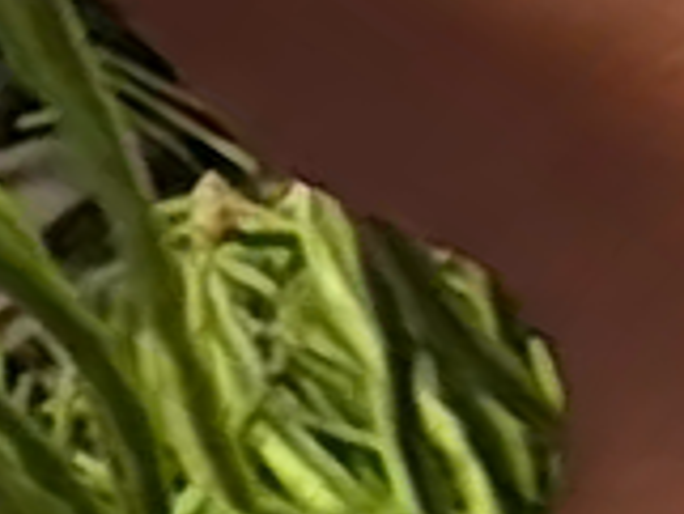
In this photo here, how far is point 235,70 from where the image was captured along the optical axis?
0.225 meters

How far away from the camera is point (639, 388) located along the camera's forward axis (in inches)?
8.46

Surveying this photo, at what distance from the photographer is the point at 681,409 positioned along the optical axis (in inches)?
8.37

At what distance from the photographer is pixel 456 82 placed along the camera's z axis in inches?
8.42

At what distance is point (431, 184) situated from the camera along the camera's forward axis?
0.725ft

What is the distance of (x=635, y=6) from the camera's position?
0.207 metres

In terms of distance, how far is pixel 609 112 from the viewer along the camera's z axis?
0.209 metres
